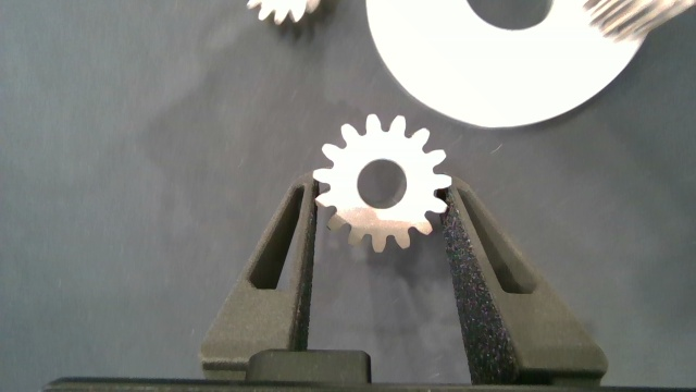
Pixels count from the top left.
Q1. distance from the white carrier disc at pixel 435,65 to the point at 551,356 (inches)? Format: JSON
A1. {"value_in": 6.0}

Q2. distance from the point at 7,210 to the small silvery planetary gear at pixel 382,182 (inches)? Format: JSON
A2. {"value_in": 8.3}

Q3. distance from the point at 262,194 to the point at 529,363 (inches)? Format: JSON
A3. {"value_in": 6.0}

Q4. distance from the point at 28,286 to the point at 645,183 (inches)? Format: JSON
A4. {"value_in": 13.4}

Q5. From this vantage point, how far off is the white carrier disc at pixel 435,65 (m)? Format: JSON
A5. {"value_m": 0.182}

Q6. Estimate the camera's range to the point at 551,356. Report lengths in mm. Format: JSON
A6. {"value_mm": 64}

